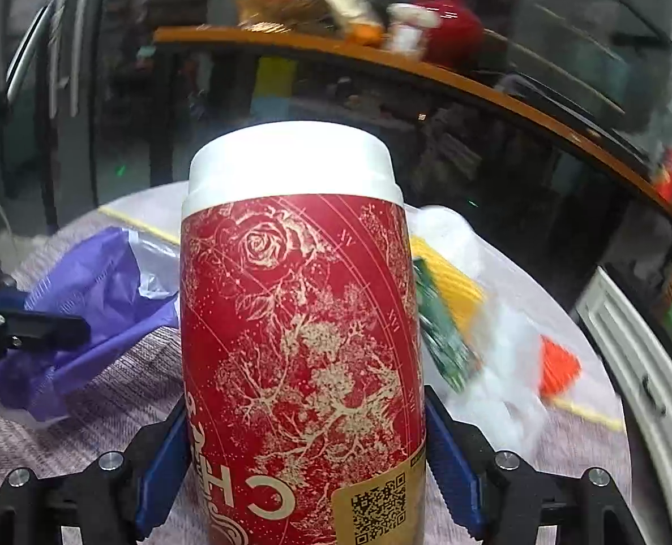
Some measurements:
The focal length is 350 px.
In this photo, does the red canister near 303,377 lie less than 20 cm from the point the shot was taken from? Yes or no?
yes
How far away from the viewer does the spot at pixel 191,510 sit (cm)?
It's roughly 16.9 cm from the lens.
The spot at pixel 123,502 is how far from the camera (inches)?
2.2 in or so.
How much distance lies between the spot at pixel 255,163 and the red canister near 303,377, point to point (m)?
Straight line: 0.055 m.
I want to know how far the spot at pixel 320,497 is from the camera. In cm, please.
Maybe 7.1 cm.
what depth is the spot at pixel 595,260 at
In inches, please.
I'd estimate 32.0 in.
